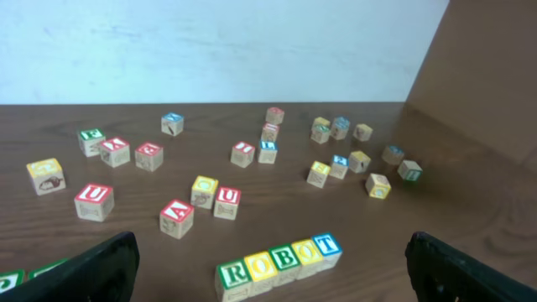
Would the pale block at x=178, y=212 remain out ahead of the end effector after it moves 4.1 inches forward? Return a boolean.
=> true
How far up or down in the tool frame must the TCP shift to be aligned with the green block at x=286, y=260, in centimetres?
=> 16.8 centimetres down
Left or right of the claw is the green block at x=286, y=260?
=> right
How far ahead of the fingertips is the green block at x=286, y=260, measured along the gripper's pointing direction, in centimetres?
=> 14.6 centimetres
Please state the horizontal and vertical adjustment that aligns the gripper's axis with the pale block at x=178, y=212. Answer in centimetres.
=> 10.9 centimetres left; 13.6 centimetres down
